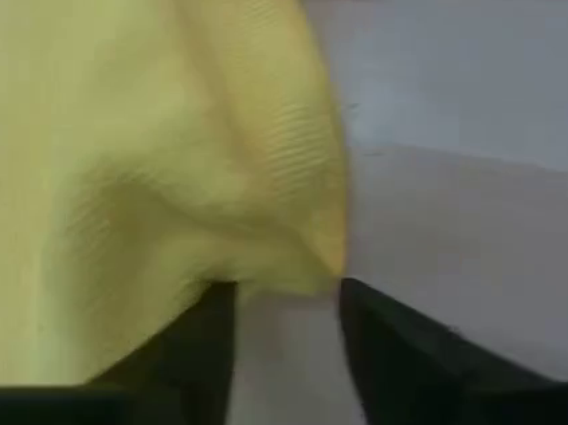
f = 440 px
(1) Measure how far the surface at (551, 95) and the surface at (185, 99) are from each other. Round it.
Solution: Approx. 9 centimeters.
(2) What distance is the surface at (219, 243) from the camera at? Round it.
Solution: Approx. 12 centimeters.
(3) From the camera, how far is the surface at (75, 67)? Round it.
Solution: Approx. 14 centimeters.
